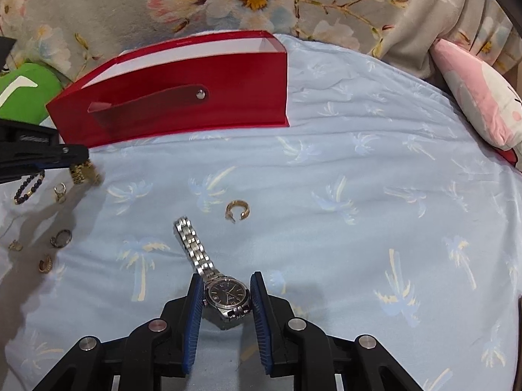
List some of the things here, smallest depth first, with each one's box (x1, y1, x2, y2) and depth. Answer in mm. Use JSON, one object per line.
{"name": "gold earring", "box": [38, 255, 53, 274], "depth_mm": 163}
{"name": "red box", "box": [47, 31, 289, 147], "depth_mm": 214}
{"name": "silver ring", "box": [54, 182, 67, 203], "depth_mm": 229}

